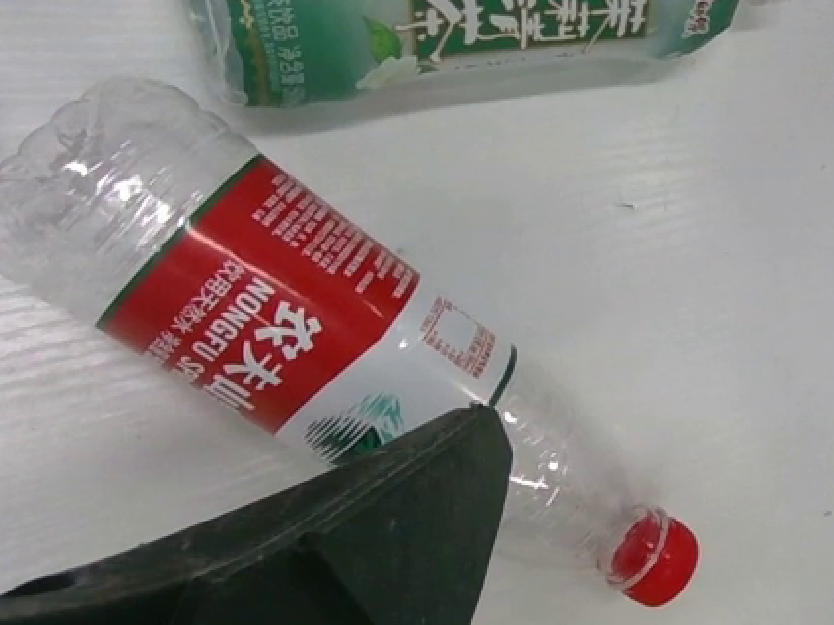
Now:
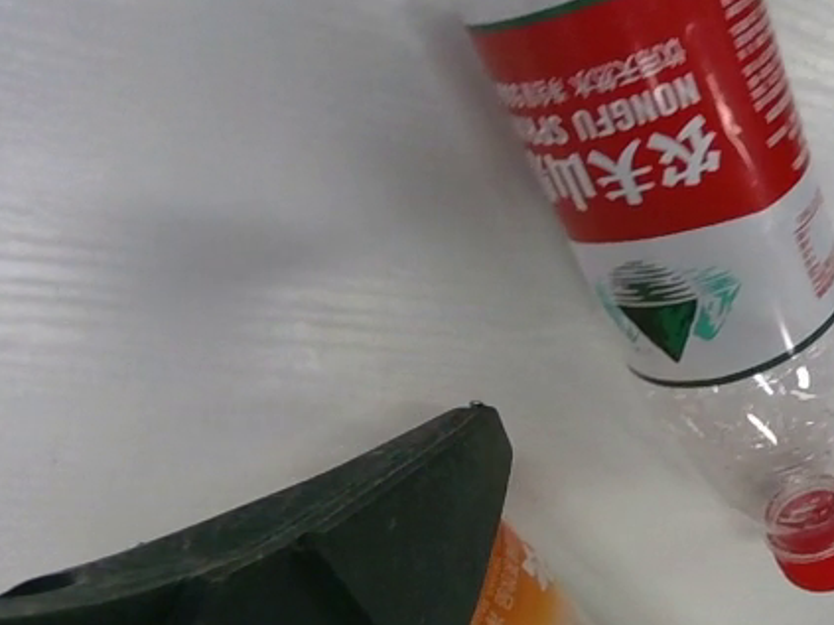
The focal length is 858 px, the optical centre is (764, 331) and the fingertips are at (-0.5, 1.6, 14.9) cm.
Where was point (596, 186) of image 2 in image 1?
[245, 386]
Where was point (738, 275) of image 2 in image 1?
[391, 392]
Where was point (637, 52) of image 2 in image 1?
[204, 283]
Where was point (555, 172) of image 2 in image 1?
[217, 393]
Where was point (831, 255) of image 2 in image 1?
[477, 340]
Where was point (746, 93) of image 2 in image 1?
[315, 266]
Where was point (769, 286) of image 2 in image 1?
[427, 388]
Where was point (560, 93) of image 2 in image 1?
[174, 338]
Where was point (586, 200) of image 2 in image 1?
[248, 400]
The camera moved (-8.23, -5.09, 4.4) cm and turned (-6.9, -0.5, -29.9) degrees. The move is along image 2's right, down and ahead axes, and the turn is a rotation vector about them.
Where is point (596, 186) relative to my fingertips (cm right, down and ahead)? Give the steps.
Match in image 1: (245, 386)
Lens distortion: small
Without the rotation = (245, 386) rotated by (6.9, 0.5, 29.9) degrees = (314, 19)
Parallax in x = 314 - 596 = -282 px
Pixels from centre = 314 - 764 = -450 px
Depth = (focal length * move right - pixels from centre * move ahead) / parallax = (858 * (-8.23) - (-450) * 4.4) / (-282) = (-7061.34 - (-1980)) / (-282) = -5081.34 / (-282) = 18.0 cm
Right of the camera = (x - centre x) * depth / focal length = (596 - 764) * 18.0 / 858 = -3.5 cm
Down from the camera = (y - centre y) * depth / focal length = (186 - 331) * 18.0 / 858 = -3.0 cm
From the fingertips = (right, down, depth) - fingertips = (-3.5, -3.0, 18.0) - (-0.5, 1.6, 14.9) = (-3.0, -4.6, 3.1) cm
If I closed now, would that point be between the fingertips? no
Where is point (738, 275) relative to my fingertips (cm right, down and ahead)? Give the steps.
Match in image 1: (391, 392)
Lens distortion: small
Without the rotation = (391, 392) rotated by (6.9, 0.5, 29.9) degrees = (441, 99)
Parallax in x = 441 - 738 = -297 px
Pixels from centre = 441 - 764 = -323 px
Depth = (focal length * move right - pixels from centre * move ahead) / parallax = (858 * (-8.23) - (-323) * 4.4) / (-297) = (-7061.34 - (-1421.2)) / (-297) = -5640.14 / (-297) = 19.0 cm
Right of the camera = (x - centre x) * depth / focal length = (738 - 764) * 19.0 / 858 = -0.6 cm
Down from the camera = (y - centre y) * depth / focal length = (275 - 331) * 19.0 / 858 = -1.2 cm
From the fingertips = (right, down, depth) - fingertips = (-0.6, -1.2, 19.0) - (-0.5, 1.6, 14.9) = (-0.1, -2.8, 4.1) cm
If I closed now, would that point be between the fingertips? no
